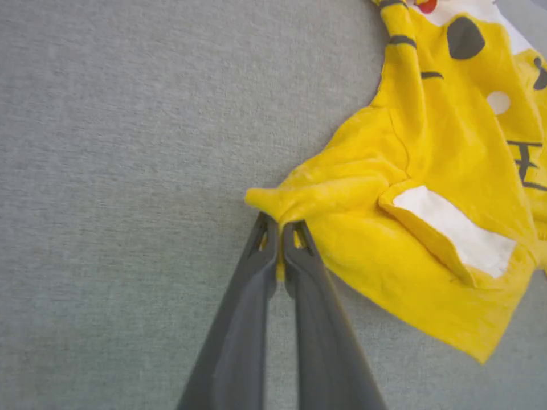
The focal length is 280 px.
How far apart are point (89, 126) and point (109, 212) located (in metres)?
0.044

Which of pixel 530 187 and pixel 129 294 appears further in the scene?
pixel 530 187

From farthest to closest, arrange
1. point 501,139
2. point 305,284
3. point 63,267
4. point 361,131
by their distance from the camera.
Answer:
point 501,139 > point 361,131 > point 63,267 > point 305,284

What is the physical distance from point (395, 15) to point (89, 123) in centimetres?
20.5

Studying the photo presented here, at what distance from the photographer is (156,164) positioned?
0.139 meters

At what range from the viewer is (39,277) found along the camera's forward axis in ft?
0.393

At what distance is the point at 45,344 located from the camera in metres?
0.119

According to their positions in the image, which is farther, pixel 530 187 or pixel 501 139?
pixel 530 187

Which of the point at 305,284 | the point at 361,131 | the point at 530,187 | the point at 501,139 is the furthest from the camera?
the point at 530,187

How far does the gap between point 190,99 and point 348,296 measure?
0.144 meters

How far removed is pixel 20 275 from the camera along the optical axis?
0.386 feet

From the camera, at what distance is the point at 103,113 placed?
135 mm

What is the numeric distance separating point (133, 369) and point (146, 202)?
0.079m

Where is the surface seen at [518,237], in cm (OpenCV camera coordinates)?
(14.3, 1.9, 15.9)

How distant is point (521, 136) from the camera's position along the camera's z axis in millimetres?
210

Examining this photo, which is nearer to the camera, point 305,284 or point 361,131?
point 305,284

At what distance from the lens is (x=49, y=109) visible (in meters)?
0.127

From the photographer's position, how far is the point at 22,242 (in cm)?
11.9

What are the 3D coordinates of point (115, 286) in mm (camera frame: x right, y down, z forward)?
(-74, 38, 129)

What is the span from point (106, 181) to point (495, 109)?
0.888 ft

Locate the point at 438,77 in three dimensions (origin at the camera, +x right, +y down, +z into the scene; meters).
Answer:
(0.118, -0.092, 0.193)

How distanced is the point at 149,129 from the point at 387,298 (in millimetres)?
145

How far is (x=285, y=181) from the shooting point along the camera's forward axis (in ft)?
0.464
